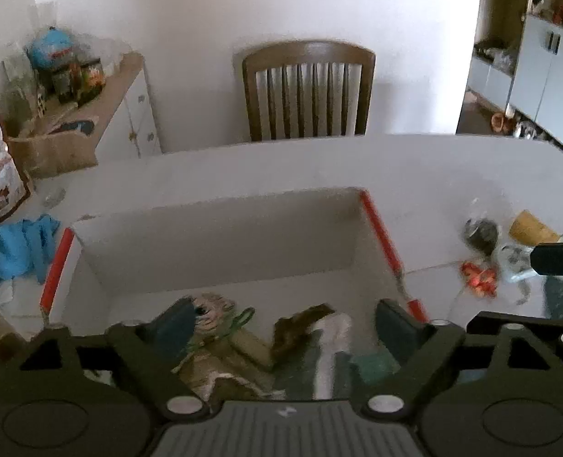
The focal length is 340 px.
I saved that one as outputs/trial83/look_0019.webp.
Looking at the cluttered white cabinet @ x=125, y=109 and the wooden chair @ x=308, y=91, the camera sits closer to the cluttered white cabinet.
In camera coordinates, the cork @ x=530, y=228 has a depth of 0.36 meters.
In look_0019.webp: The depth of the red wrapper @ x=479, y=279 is 0.33 meters.
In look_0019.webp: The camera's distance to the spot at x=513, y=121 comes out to 2.15 meters.
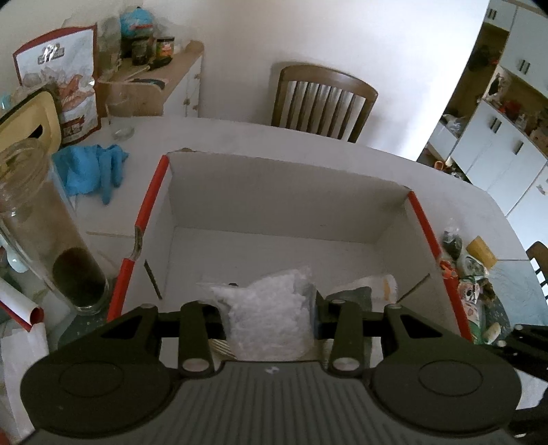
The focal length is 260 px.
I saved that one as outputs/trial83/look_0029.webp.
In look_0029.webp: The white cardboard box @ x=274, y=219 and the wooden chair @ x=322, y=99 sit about 0.92 meters from each other.
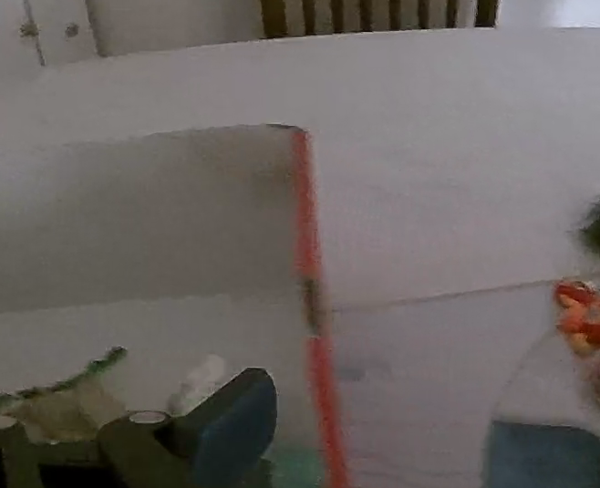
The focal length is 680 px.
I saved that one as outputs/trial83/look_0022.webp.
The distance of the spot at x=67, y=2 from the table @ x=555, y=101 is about 0.85 meters.
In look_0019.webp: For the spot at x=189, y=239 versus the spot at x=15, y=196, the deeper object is the spot at x=15, y=196.
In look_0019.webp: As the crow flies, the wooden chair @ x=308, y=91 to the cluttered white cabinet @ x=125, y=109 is 0.61 meters.
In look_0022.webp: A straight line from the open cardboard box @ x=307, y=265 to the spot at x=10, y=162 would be 0.17 meters long.
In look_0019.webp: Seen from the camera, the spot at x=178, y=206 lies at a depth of 0.28 meters.
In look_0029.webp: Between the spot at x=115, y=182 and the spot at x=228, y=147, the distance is 0.20 meters.
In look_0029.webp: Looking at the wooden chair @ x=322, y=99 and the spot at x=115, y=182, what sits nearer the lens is the spot at x=115, y=182.
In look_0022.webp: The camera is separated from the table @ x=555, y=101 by 0.49 meters.
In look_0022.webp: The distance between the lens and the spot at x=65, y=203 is 0.34 meters.
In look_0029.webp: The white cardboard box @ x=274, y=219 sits 0.29 meters from the camera.
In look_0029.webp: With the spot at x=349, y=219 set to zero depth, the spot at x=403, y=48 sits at 0.54 meters.
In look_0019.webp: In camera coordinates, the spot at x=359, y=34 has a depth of 1.03 meters.
